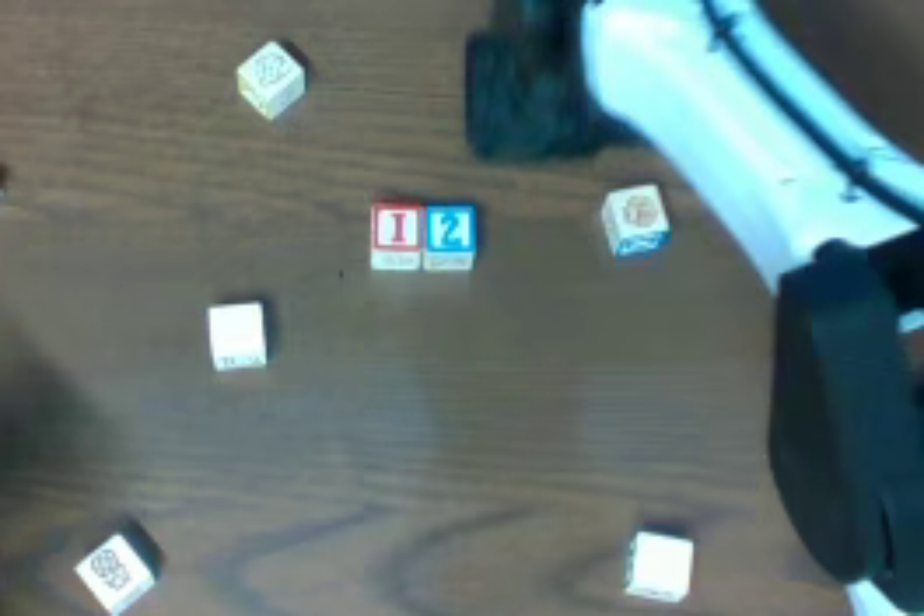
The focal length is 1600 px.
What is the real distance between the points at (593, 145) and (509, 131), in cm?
4.5
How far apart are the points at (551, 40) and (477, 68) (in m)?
0.17
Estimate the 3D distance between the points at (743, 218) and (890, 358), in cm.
9.8
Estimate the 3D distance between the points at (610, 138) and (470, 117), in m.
0.07
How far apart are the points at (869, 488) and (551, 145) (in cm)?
35.2
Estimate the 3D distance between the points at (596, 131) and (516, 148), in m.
0.04
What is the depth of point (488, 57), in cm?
85.3
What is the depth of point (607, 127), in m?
0.85
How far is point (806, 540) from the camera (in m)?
0.59
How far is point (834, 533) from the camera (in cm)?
56.2
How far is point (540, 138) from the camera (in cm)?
84.7
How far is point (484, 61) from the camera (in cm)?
85.3
